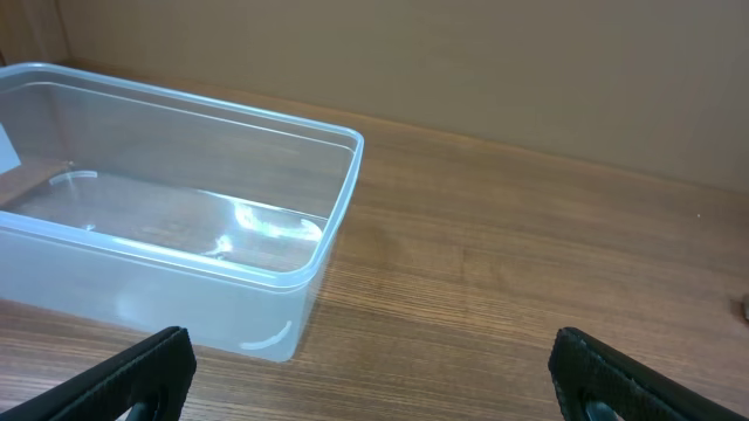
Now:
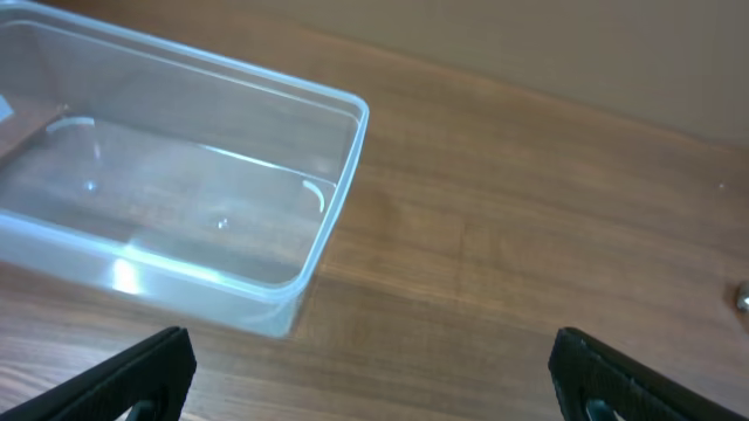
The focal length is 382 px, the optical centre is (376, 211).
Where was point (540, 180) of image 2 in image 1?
[529, 214]
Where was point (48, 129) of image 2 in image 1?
[51, 181]
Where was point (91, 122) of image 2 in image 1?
[95, 174]
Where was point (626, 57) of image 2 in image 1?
[588, 108]
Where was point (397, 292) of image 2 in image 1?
[403, 317]
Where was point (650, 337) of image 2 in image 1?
[668, 351]
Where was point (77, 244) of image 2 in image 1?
[82, 243]
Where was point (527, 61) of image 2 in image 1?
[501, 117]
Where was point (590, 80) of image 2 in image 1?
[560, 130]
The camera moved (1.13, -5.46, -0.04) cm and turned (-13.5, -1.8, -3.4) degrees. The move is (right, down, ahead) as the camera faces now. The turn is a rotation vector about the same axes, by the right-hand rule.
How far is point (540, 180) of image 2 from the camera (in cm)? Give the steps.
Same point in image 1: (529, 214)
Lens distortion: small
Without the rotation = (529, 214) rotated by (13.5, 1.8, 3.4) degrees = (549, 132)
Disparity in y = 132 - 180 = -48 px
Pixels from centre = 132 - 211 = -79 px
Depth = (focal length * move down - pixels from centre * move ahead) / disparity = (382 * (-5.46) - (-79) * (-0.04)) / (-48) = (-2085.72 - 3.16) / (-48) = -2088.88 / (-48) = 43.5 cm
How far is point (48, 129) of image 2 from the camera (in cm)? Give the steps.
Same point in image 1: (51, 181)
Lens distortion: small
Without the rotation = (51, 181) rotated by (13.5, 1.8, 3.4) degrees = (60, 69)
Disparity in y = 69 - 129 = -60 px
Pixels from centre = 69 - 211 = -142 px
Depth = (focal length * move down - pixels from centre * move ahead) / disparity = (382 * (-5.46) - (-142) * (-0.04)) / (-60) = (-2085.72 - 5.68) / (-60) = -2091.4 / (-60) = 34.9 cm
